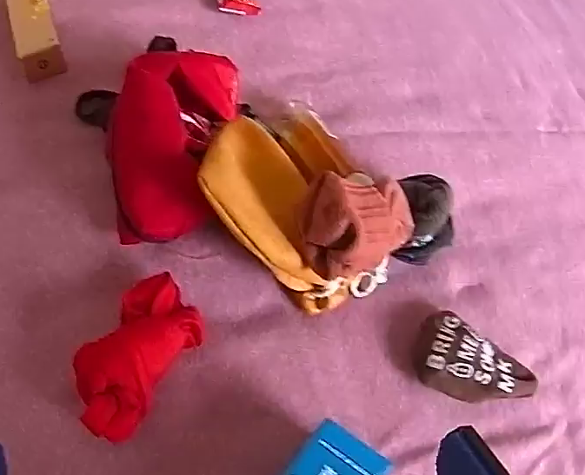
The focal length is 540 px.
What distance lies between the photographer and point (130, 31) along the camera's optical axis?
0.424 meters

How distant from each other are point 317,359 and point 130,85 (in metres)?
0.199

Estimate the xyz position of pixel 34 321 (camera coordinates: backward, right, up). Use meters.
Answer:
(-0.298, -0.157, -0.050)

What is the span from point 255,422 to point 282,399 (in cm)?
2.2

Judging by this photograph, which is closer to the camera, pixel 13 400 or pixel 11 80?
pixel 13 400

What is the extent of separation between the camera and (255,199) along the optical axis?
292mm

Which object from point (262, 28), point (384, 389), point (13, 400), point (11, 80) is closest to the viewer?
point (13, 400)

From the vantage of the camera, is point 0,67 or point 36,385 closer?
point 36,385

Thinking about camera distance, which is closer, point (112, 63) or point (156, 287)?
point (156, 287)

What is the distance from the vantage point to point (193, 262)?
34.1cm

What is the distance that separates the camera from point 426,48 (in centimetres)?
50.2

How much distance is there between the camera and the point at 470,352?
32.2 cm

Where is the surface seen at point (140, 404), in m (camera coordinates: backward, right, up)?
(-0.267, -0.080, -0.088)

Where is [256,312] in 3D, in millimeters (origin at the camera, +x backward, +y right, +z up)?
(-335, -22, -47)

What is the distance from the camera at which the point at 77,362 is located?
268 mm

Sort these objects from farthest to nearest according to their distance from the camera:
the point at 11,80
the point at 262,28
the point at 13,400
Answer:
the point at 262,28 → the point at 11,80 → the point at 13,400

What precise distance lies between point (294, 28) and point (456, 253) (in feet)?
0.812

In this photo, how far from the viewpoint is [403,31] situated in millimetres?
506

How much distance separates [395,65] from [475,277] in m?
0.212

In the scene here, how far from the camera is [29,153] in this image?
0.350m

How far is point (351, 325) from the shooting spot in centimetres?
34.4

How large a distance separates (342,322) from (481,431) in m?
0.122
